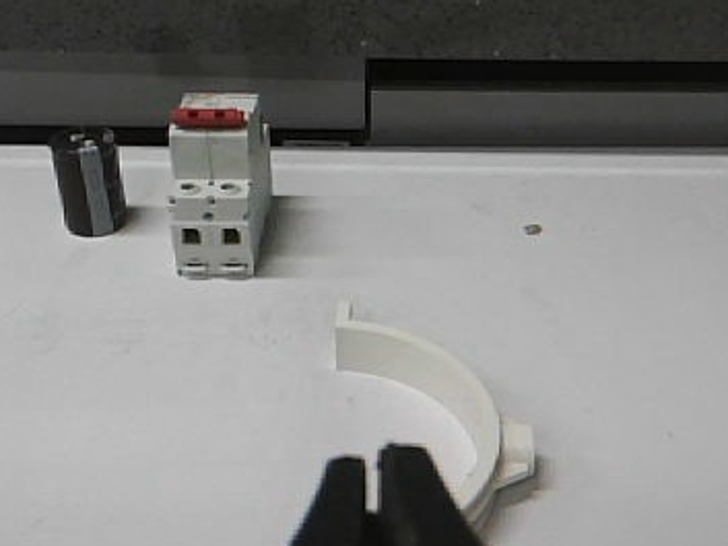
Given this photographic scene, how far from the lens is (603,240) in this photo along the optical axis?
1.593ft

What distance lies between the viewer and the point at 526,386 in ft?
1.29

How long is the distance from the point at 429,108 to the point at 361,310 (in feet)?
0.55

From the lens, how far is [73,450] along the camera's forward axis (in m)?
0.37

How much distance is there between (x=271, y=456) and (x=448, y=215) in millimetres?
187

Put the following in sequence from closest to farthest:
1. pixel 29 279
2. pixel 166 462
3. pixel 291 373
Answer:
pixel 166 462
pixel 291 373
pixel 29 279

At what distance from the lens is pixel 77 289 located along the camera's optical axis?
45.5 centimetres

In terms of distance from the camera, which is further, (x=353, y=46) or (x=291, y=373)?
(x=353, y=46)

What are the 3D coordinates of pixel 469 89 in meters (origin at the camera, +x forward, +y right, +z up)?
(0.554, 0.058, 0.101)

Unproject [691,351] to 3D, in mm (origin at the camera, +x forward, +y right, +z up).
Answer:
(411, 132, -32)

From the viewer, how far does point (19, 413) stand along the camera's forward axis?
0.39 meters

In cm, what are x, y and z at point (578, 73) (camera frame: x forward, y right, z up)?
(55.5, 11.8, 11.0)

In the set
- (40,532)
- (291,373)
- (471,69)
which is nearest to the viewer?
(40,532)

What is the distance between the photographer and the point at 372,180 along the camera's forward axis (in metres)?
0.54

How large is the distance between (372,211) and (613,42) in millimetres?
150

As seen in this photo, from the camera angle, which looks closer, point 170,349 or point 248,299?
point 170,349

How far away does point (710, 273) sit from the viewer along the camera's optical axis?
460 millimetres

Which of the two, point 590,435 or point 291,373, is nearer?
point 590,435

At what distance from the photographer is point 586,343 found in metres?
0.42

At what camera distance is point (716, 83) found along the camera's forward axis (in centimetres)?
54.9

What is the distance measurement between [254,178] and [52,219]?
0.12 m

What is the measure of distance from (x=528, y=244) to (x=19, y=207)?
25.7 cm

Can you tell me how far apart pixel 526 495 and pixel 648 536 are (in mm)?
41
